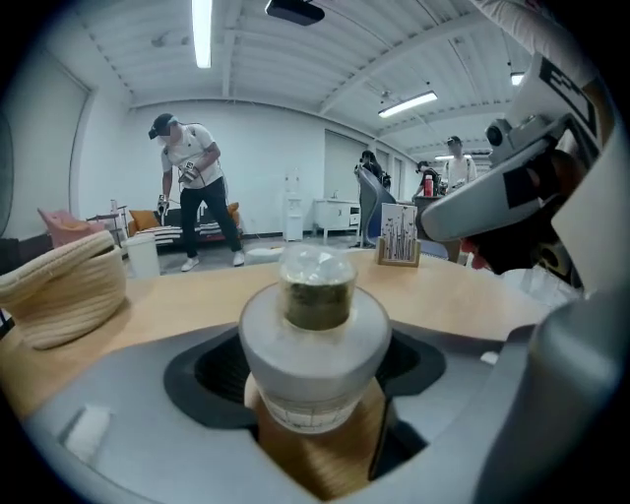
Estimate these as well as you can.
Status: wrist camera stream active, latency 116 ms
Operator: The spot at (x=369, y=118) is how far from the camera? Answer in a sentence.
Robot: The spot at (x=369, y=118) is at a depth of 2.87 meters.
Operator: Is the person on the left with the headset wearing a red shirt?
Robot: No, the shirt is white.
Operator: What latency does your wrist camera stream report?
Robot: 116 ms
Operator: Distance of the spot at (x=214, y=281) relative to the card stand at pixel (x=398, y=236)? Answer in a sentence.
Robot: The straight-line distance between the card stand at pixel (x=398, y=236) and the spot at (x=214, y=281) is 0.40 meters.
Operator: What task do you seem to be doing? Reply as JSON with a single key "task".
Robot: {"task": "handling a rounded grey-and-clear object at the table"}
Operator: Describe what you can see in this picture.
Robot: A fisheye view shows a rounded grey object with a clear top near a gripper at a wooden table, with a woven basket, a card in a stand, and several people in a white-walled room behind.
